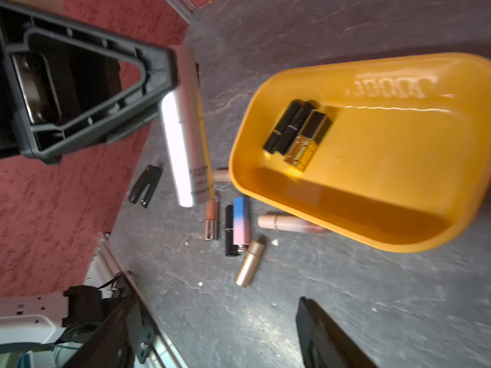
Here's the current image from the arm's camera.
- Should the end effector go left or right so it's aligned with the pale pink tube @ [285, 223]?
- Right.
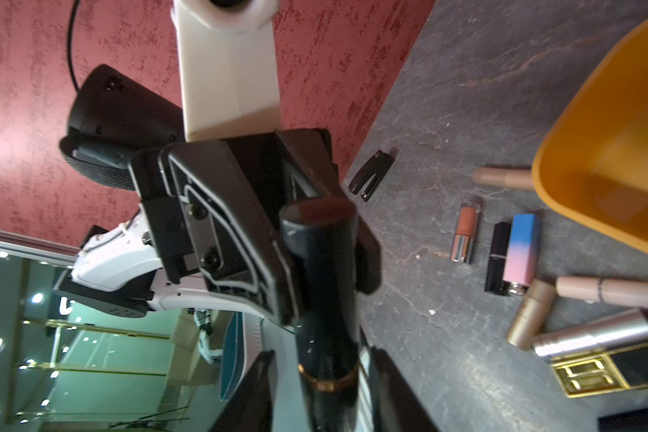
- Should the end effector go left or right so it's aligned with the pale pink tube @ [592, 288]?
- Right.
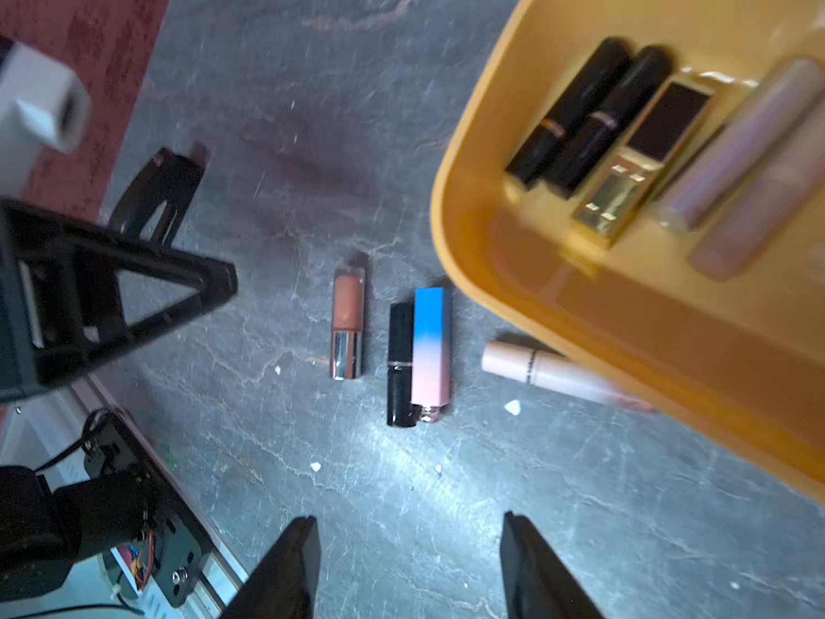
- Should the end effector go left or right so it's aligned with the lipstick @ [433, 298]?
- Right.
